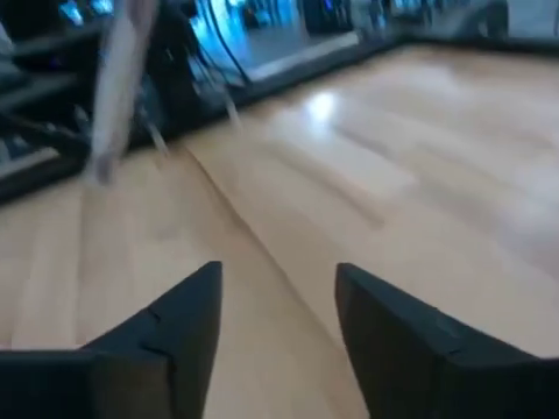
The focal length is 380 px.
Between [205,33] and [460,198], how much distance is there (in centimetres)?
39.1

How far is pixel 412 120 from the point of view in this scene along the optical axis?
382 millimetres

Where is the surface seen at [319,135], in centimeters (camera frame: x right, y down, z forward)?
(4.1, -7.8, 40.3)

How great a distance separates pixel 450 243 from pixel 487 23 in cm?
44.2

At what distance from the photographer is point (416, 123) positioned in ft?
1.23

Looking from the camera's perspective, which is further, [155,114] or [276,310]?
[155,114]

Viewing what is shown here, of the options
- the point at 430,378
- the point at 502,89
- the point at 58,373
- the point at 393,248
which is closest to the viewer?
the point at 58,373

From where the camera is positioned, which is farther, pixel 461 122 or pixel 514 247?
pixel 461 122

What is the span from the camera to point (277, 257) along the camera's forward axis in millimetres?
257

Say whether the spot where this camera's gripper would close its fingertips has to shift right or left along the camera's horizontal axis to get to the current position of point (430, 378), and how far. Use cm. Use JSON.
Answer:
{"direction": "right", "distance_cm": 2.2}

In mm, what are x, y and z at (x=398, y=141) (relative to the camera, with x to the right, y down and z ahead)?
(108, -62, 352)

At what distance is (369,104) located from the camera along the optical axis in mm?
440

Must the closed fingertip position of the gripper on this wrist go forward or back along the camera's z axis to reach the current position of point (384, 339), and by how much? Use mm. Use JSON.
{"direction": "back", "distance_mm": 31}

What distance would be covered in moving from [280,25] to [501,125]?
16.720ft

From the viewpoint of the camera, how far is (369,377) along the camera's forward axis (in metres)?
0.09

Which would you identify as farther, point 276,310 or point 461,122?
point 461,122

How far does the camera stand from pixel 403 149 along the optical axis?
0.34 m

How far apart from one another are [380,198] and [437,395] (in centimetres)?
23.4

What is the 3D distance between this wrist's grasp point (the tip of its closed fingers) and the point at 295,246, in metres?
0.15

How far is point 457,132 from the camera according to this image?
34.4 centimetres

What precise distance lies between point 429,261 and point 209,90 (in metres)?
0.40

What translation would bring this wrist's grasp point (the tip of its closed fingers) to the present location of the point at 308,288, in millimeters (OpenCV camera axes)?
(14, 28, 119)

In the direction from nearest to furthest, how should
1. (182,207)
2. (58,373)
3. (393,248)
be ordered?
(58,373), (393,248), (182,207)

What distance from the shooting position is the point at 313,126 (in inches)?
16.81

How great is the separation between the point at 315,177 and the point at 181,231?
0.406 ft

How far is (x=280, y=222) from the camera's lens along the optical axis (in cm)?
29.0

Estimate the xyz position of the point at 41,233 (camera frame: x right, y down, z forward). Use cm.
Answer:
(-24.2, 2.4, 36.4)
